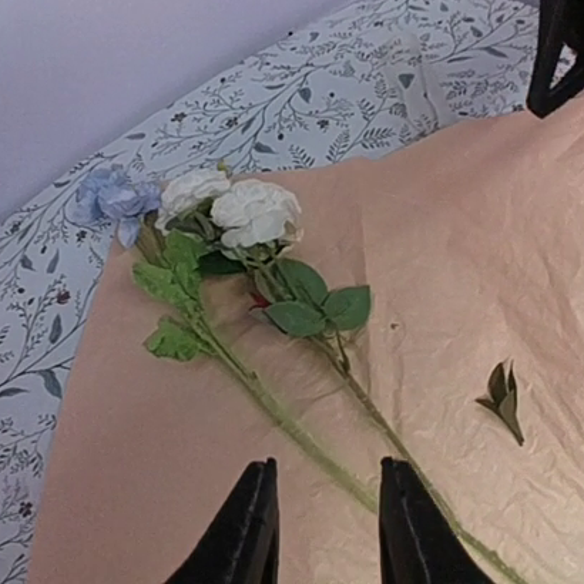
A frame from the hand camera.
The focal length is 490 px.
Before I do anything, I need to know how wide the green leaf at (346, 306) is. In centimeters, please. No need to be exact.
3cm
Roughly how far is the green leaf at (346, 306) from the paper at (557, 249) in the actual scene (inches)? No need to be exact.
6in
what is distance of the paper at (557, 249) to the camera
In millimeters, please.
316mm
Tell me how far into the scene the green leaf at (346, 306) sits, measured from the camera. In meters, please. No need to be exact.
0.36m
